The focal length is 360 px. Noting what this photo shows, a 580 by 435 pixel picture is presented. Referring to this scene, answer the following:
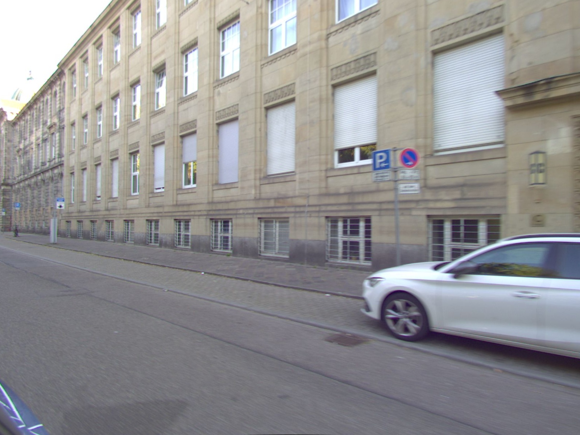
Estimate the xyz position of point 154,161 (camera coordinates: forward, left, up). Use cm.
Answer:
(2097, 780, 312)

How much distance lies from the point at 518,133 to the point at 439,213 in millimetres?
2349

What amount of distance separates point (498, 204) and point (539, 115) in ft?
6.26

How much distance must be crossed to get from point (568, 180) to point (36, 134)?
51225 millimetres

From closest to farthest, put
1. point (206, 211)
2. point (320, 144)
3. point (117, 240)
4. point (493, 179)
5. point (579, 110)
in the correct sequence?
point (579, 110), point (493, 179), point (320, 144), point (206, 211), point (117, 240)

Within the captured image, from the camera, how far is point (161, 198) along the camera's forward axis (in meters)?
19.8

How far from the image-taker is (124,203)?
76.1 feet

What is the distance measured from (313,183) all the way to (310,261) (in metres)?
2.47

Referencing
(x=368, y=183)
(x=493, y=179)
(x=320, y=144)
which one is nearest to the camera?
(x=493, y=179)

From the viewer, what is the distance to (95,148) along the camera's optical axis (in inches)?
1088

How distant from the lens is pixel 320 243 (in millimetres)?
11408

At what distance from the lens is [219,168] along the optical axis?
16262mm

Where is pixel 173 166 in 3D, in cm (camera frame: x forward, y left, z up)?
(1862, 596, 252)

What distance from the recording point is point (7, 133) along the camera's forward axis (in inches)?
2091

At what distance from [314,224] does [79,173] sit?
26294 millimetres

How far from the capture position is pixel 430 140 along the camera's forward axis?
9.26 metres

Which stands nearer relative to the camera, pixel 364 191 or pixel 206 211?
pixel 364 191

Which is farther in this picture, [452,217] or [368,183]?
[368,183]

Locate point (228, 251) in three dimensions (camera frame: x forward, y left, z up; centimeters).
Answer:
(1515, 257, -138)

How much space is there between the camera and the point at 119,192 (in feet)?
77.4

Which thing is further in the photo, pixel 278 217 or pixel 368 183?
pixel 278 217

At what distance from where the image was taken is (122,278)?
34.4 feet

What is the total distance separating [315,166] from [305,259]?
299 centimetres
